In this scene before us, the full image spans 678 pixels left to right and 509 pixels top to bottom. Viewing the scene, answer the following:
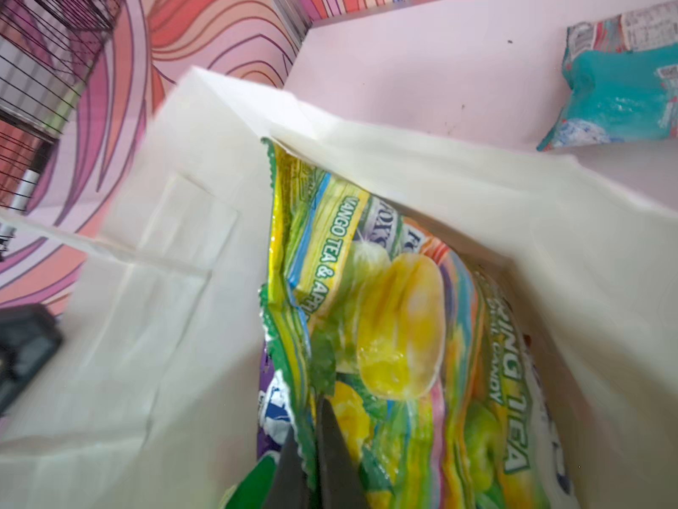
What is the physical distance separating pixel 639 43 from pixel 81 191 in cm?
63.5

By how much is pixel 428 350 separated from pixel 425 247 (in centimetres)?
3.8

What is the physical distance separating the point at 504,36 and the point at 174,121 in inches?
16.31

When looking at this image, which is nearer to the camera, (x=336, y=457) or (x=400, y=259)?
(x=336, y=457)

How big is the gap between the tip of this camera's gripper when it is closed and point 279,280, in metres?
0.044

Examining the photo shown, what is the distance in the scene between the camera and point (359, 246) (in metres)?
0.114

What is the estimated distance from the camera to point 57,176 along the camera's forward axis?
1.150ft

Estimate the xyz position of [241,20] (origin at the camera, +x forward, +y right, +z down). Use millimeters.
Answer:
(499, -178, -394)

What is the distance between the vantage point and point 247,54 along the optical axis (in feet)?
1.725

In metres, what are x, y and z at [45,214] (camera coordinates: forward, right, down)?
(0.349, -0.400, -0.050)

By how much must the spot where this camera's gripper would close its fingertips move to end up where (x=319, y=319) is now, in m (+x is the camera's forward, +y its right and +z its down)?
(0.010, 0.001, -0.028)

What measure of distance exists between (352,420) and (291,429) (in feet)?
0.079

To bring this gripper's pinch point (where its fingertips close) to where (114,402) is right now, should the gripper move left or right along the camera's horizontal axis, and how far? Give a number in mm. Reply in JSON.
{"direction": "left", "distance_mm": 93}

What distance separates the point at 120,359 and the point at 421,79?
1.439ft

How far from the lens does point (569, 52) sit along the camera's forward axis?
0.955ft

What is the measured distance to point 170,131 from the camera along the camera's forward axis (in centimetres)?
10.9

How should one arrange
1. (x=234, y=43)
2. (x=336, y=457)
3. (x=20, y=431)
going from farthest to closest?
(x=234, y=43)
(x=20, y=431)
(x=336, y=457)

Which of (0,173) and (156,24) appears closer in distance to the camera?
(0,173)

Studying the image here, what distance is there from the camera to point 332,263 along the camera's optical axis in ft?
0.359

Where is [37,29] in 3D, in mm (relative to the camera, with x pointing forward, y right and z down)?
(295, -349, -243)

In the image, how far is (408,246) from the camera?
11.8 cm

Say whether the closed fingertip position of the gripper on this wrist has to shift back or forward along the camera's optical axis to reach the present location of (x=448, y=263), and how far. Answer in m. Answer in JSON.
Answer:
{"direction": "forward", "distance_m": 0.022}

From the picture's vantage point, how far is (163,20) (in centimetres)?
40.3

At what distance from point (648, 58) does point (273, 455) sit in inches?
14.82

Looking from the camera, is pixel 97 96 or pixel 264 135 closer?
pixel 264 135

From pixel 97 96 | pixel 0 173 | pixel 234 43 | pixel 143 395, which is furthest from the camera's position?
pixel 234 43

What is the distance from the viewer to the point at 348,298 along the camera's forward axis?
0.357 ft
